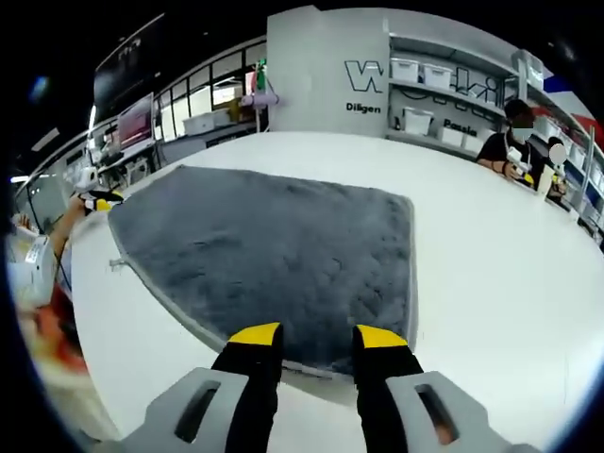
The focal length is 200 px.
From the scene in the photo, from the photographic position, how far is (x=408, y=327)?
0.450ft

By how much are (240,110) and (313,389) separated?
3194mm

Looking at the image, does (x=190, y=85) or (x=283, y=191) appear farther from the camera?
(x=190, y=85)

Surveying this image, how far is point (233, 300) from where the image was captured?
161mm

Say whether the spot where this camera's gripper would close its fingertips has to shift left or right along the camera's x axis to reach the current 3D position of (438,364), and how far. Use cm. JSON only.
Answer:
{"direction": "right", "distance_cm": 8.5}

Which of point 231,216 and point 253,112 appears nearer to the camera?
point 231,216

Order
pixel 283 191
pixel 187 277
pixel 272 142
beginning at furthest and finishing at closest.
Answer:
pixel 272 142
pixel 283 191
pixel 187 277

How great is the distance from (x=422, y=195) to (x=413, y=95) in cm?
244.5

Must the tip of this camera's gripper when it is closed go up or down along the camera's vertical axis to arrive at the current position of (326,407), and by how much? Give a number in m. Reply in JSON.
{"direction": "down", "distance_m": 0.056}

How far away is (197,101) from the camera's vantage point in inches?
143.21

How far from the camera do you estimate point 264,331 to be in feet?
0.316

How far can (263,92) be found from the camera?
202.5 cm

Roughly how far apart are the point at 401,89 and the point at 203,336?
2802 mm

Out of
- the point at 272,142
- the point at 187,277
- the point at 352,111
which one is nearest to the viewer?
the point at 187,277

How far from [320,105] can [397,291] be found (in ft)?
9.275

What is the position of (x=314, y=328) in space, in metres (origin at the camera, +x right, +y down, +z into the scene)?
(0.001, 0.071, 0.140)

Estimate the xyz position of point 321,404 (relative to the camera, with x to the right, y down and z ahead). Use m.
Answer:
(0.005, 0.110, 0.095)

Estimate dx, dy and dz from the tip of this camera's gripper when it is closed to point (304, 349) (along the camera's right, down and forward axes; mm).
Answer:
(-18, 26, -1)

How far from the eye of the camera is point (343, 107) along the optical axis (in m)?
2.272

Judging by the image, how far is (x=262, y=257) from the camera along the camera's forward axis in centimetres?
20.8

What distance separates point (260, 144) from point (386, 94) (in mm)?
2140

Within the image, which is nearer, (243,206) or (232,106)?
(243,206)

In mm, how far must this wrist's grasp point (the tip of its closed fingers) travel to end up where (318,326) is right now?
21

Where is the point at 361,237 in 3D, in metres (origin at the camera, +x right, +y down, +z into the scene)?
(0.057, 0.002, 0.231)

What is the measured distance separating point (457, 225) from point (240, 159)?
595mm

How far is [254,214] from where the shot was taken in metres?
0.280

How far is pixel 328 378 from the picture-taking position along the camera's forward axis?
11.0cm
